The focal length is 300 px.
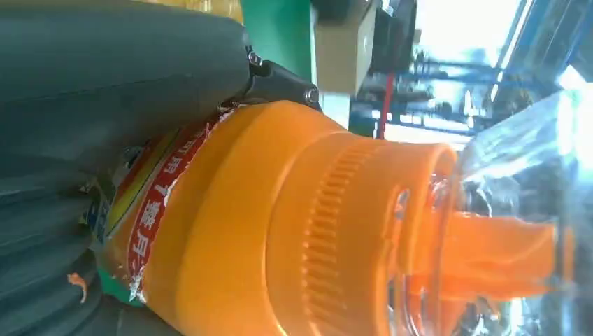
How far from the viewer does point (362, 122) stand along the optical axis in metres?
2.689

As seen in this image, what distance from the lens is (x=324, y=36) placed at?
2.709ft

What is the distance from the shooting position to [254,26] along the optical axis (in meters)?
0.540

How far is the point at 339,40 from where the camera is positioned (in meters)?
0.819

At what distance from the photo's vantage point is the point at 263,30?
572 mm

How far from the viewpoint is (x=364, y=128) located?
2.708 metres
